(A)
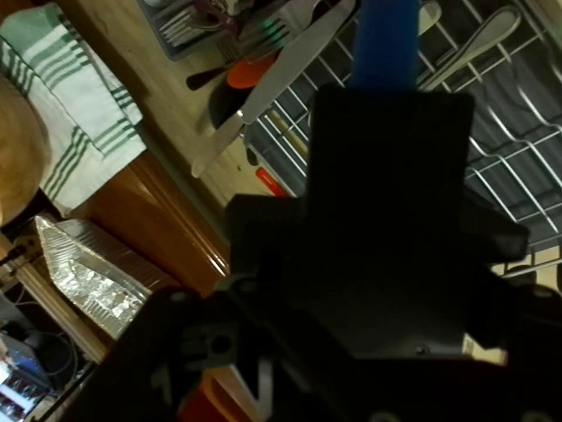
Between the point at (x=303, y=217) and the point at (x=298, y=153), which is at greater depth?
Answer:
The point at (x=298, y=153).
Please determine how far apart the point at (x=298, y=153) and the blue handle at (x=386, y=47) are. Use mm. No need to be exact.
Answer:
Around 443 millimetres.
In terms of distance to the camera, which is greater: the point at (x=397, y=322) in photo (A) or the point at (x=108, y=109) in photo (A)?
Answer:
The point at (x=108, y=109) in photo (A).
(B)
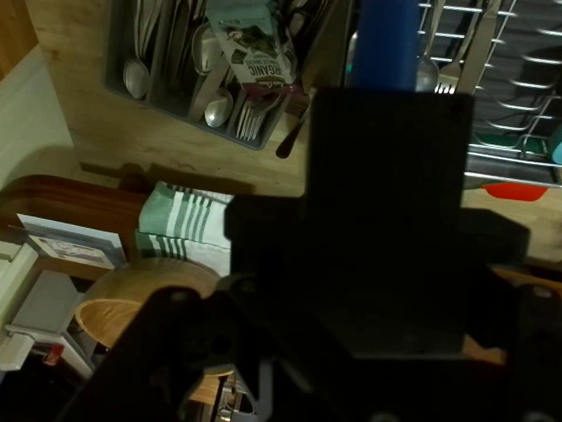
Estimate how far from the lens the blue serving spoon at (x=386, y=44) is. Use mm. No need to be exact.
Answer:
Around 144 millimetres.
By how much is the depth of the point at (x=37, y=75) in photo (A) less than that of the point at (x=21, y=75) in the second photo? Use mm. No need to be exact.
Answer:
467 millimetres.
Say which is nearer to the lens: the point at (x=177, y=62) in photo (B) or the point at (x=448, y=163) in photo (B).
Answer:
The point at (x=448, y=163) in photo (B).
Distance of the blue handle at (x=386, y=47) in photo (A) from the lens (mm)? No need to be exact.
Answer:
Around 137 millimetres.
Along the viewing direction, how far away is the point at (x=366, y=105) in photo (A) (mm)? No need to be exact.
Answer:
Around 130 millimetres.
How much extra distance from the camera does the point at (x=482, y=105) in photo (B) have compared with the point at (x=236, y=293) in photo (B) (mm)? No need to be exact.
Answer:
Around 440 millimetres.
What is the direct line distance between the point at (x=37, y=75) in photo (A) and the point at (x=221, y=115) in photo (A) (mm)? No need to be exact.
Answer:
Around 305 millimetres.
